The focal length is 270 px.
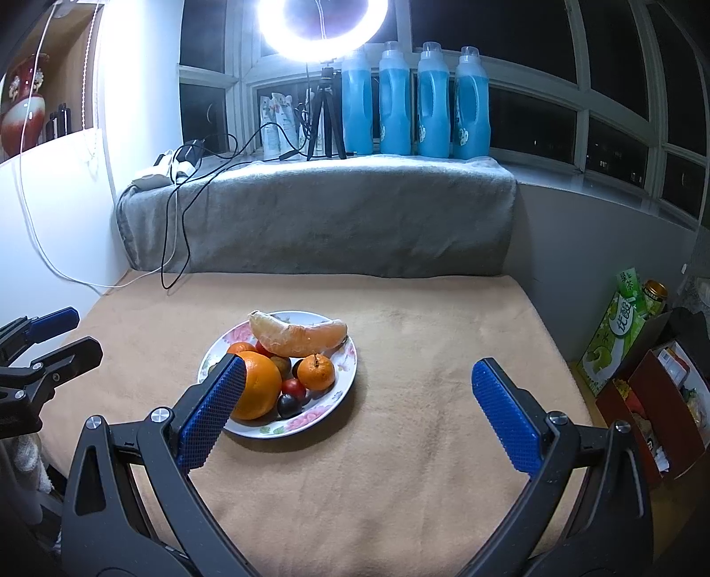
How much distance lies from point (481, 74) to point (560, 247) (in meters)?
0.432

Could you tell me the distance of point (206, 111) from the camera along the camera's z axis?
81.7 cm

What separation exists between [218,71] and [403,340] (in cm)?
126.1

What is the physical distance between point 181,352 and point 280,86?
1138 millimetres

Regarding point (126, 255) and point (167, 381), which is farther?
point (126, 255)

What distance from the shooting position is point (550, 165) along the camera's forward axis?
3.124 ft

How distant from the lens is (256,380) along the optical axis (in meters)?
0.218

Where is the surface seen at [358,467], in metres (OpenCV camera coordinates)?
(0.001, 0.159, 0.194)

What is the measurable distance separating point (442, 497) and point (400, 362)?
16.2 cm

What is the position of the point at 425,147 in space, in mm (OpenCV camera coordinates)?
(162, -313, 578)

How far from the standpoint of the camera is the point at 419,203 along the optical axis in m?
0.397

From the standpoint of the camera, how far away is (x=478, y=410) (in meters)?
0.233

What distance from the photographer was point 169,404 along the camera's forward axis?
241 millimetres

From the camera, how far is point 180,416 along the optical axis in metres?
0.065

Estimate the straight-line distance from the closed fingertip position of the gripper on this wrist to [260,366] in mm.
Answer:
143

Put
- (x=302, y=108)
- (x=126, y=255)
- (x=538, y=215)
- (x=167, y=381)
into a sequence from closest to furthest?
(x=167, y=381)
(x=538, y=215)
(x=126, y=255)
(x=302, y=108)

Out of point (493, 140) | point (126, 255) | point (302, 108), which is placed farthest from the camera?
point (493, 140)

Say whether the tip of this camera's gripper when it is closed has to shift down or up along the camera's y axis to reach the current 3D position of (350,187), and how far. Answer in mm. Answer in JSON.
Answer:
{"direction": "up", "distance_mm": 177}

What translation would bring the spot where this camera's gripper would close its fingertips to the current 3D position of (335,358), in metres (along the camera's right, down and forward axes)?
(-0.024, 0.048, 0.161)

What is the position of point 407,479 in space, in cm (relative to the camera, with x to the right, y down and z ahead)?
(4.2, 16.6, 18.2)

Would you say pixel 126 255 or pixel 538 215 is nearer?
pixel 538 215

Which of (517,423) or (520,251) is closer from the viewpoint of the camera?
(517,423)

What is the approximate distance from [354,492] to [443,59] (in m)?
0.795

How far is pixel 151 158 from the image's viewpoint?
0.537 m

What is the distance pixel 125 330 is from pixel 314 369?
0.381m

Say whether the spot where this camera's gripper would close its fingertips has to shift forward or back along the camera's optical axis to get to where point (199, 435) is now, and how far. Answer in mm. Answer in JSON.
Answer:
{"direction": "back", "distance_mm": 63}

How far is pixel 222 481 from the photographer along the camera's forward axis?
0.566 ft
